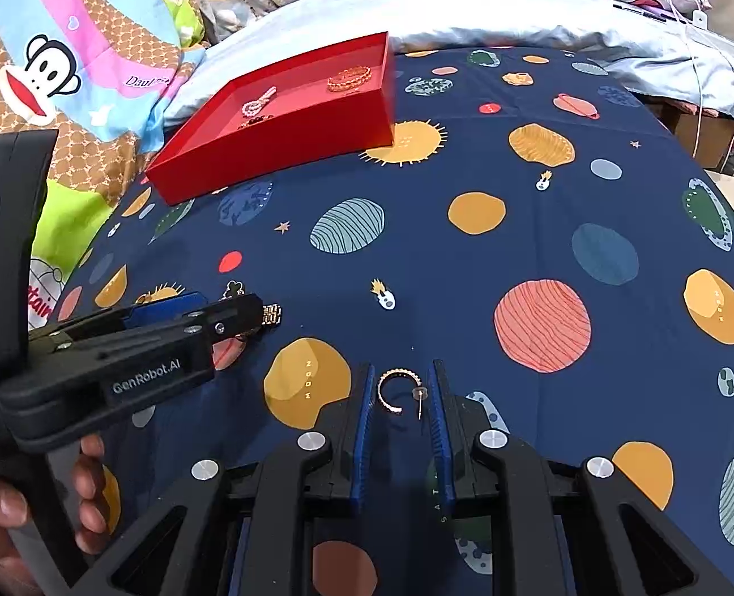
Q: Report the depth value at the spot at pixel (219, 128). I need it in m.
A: around 0.401 metres
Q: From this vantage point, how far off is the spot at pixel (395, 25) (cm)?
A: around 41.8 centimetres
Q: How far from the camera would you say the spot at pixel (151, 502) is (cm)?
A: around 14.5 centimetres
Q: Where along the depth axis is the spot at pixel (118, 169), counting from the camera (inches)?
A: around 16.9 inches
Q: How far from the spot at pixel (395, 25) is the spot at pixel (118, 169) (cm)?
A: around 48.7 centimetres
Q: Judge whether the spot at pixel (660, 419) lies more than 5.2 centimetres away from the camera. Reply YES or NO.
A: YES
